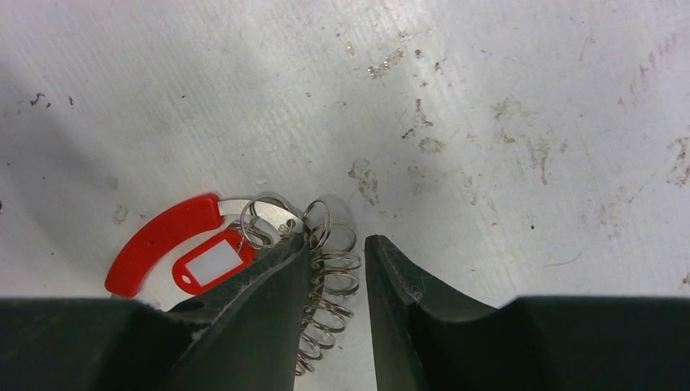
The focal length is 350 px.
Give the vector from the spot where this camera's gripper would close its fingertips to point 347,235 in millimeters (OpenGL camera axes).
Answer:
(5, -1, -19)

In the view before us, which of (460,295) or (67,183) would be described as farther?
(67,183)

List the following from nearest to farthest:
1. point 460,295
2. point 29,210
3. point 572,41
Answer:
point 460,295 < point 572,41 < point 29,210

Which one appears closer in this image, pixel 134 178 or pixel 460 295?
pixel 460 295

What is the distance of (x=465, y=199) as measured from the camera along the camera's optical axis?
158 millimetres

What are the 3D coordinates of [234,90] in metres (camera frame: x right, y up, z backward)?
(-0.046, 0.045, -0.151)

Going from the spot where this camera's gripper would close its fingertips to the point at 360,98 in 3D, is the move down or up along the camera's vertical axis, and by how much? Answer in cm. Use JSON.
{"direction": "up", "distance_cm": 5.8}

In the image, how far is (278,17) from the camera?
141 millimetres

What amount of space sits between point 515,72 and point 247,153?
117 mm

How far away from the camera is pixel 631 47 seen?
134mm

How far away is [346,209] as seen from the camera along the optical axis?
16.4cm

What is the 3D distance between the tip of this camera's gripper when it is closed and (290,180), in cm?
3.4

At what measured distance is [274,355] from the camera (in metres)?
0.080

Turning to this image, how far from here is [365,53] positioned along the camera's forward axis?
0.467 ft

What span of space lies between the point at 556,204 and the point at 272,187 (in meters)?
0.128

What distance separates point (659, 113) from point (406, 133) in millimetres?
101

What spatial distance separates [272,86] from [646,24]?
0.146 m

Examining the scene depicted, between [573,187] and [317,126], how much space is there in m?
0.114

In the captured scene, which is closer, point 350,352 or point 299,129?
point 299,129

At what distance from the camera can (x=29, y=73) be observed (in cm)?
15.6

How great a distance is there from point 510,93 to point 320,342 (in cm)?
15.2

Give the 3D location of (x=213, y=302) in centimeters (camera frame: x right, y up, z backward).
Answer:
(-2.7, -2.3, -7.4)

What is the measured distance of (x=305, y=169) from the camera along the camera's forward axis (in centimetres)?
15.9

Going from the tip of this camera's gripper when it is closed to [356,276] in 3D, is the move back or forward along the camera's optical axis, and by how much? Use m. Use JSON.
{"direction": "forward", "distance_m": 0.025}

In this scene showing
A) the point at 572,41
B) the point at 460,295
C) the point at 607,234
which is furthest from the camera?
the point at 607,234

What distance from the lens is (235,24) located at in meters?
0.143

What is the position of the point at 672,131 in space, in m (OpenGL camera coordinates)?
(0.134, 0.026, -0.142)
